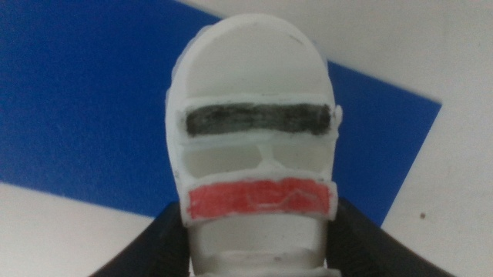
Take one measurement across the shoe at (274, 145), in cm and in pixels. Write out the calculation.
True size ≈ 8.0 cm
Opposite edges: (167, 145), (335, 145)
Apparent size = 335 - 167 = 168 px
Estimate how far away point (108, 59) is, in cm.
14.5
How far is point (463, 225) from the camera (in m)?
0.194
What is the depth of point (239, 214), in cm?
9.9
